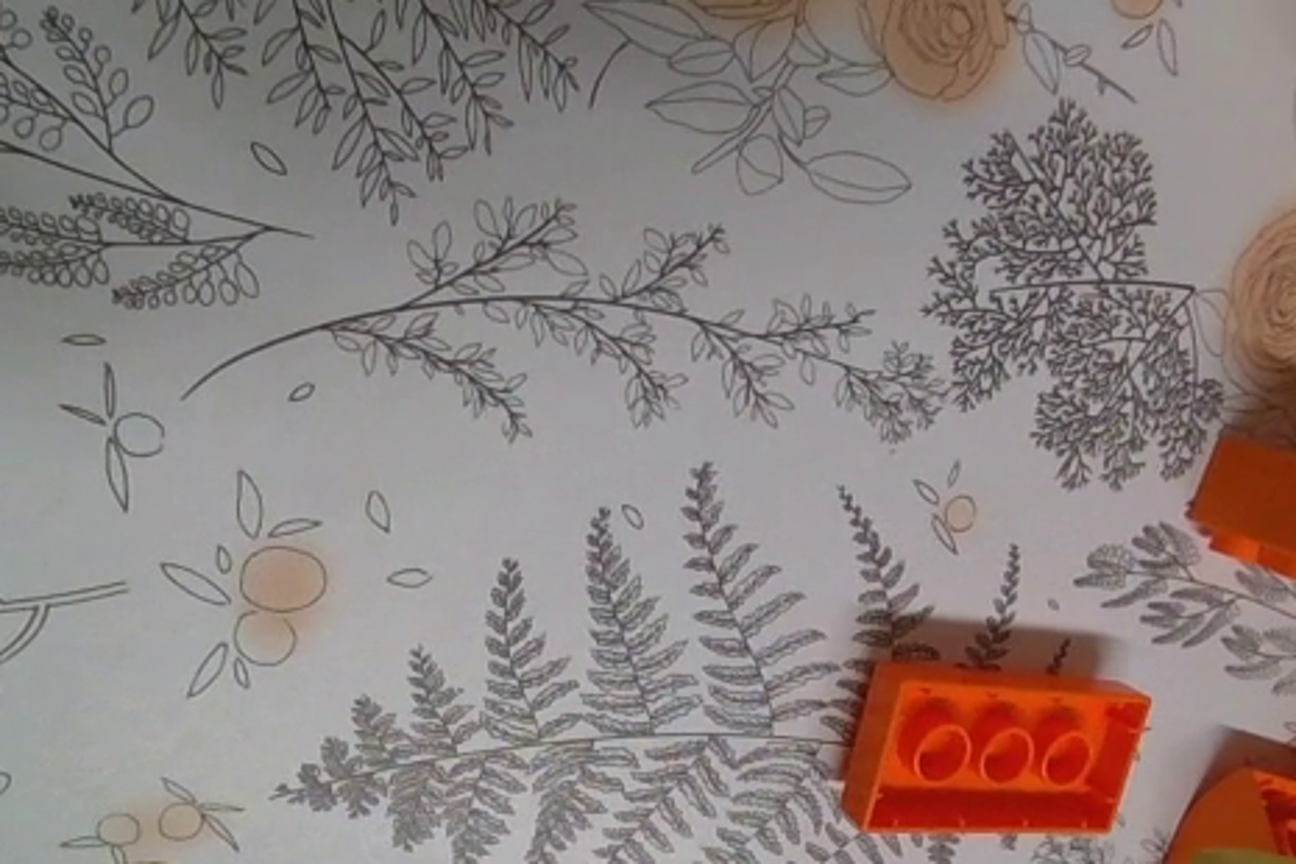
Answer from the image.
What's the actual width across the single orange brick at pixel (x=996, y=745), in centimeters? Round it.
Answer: Something like 3 centimeters.
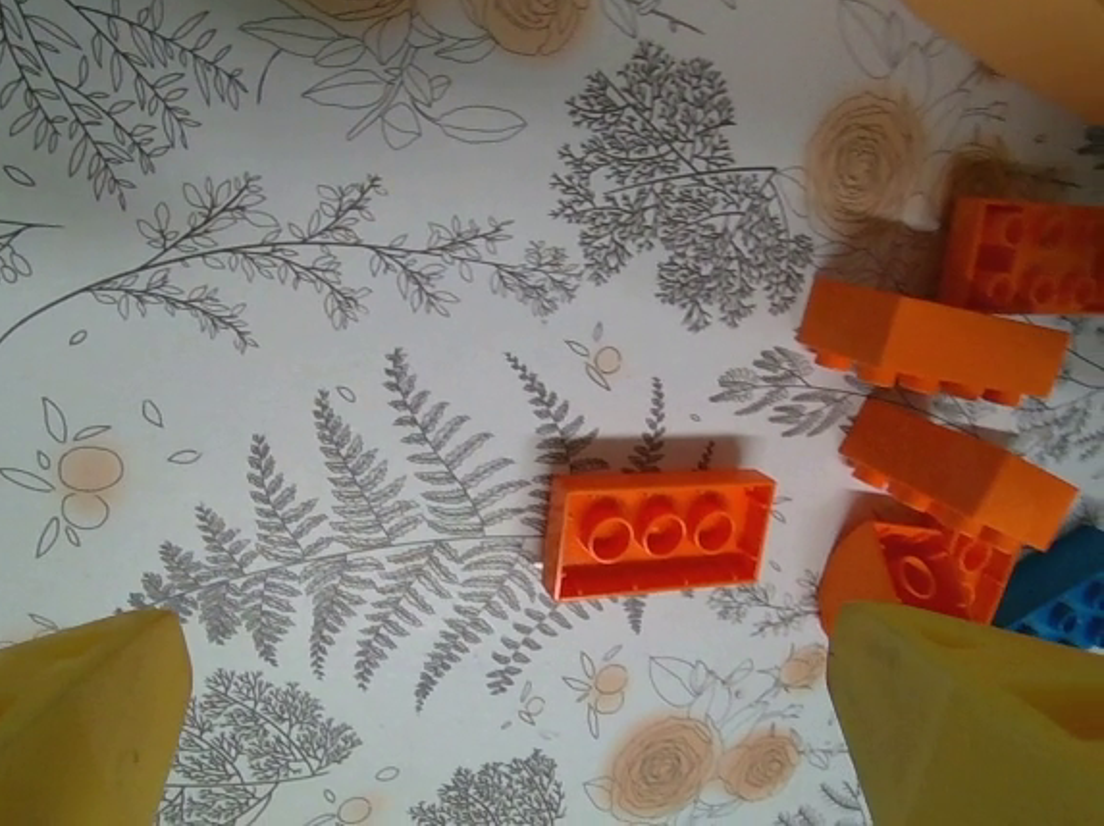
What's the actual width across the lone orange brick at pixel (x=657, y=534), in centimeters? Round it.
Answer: Something like 3 centimeters.
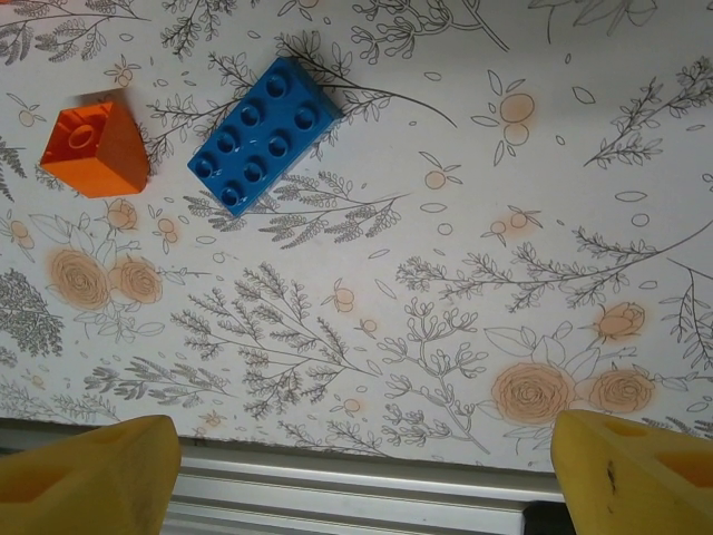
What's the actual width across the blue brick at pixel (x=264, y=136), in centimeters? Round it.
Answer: Something like 3 centimeters.
